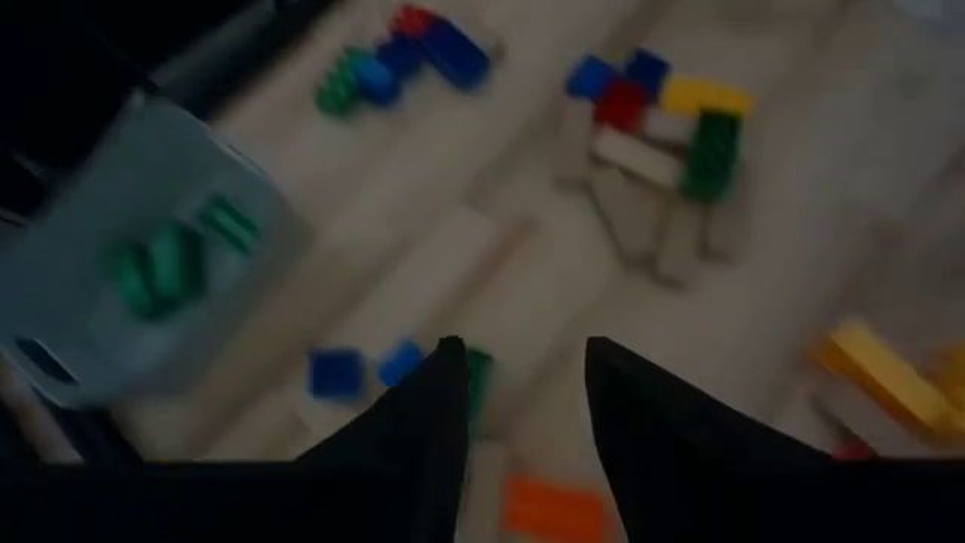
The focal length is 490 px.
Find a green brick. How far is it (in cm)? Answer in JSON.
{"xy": [712, 157], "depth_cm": 34.7}
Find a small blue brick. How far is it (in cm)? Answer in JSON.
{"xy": [594, 74], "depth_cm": 40.0}
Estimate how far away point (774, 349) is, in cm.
33.5
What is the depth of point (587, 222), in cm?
38.1
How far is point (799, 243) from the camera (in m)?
0.356
